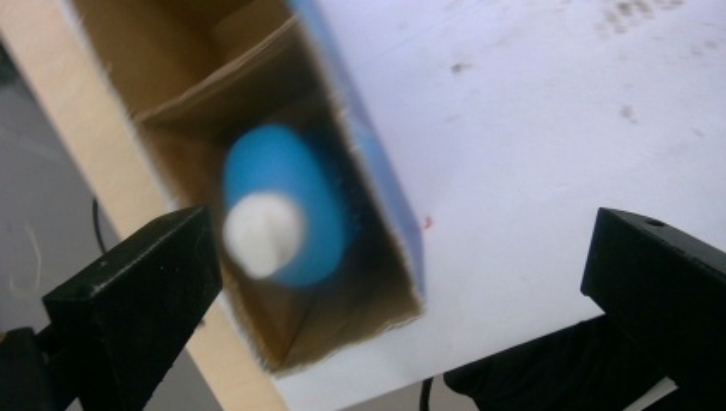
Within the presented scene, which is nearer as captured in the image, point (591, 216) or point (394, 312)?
point (394, 312)

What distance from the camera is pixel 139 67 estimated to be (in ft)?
0.66

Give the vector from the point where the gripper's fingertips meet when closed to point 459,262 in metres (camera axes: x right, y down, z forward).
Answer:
(0.079, 0.045, 0.230)

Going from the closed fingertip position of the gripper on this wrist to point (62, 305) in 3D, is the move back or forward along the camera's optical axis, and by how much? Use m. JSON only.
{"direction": "back", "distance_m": 0.058}

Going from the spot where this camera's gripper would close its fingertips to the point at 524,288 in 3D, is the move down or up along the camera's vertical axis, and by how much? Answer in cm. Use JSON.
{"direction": "down", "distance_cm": 6.9}

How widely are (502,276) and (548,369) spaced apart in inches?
7.51

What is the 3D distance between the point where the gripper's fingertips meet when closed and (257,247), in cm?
5.9

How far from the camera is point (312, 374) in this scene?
383 millimetres

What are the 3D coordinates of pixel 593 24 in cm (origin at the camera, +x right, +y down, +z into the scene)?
(18.5, -14.6, 29.6)

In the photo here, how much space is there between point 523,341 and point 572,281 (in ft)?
0.24

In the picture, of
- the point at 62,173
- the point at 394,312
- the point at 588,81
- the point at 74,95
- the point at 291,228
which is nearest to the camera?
the point at 291,228

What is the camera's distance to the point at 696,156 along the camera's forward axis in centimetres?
30.5

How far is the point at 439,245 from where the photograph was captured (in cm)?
34.3

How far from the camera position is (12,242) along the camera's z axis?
1210 mm

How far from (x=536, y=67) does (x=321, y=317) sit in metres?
0.26

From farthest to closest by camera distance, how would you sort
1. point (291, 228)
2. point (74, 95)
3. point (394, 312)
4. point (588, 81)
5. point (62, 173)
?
point (62, 173), point (74, 95), point (588, 81), point (394, 312), point (291, 228)

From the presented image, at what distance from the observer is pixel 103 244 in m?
1.17

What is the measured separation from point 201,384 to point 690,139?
54.38 inches

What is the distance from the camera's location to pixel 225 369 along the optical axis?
1.377 feet

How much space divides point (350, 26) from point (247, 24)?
92 millimetres

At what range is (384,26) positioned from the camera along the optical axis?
0.32m

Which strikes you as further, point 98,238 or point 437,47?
point 98,238

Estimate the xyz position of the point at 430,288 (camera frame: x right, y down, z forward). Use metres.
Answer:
(0.064, 0.078, 0.351)

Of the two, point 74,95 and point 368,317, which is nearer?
point 368,317

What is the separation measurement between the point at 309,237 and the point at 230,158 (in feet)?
0.20

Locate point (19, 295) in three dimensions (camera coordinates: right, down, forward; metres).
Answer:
(-1.152, 0.300, 1.238)

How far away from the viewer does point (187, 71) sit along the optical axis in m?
0.26
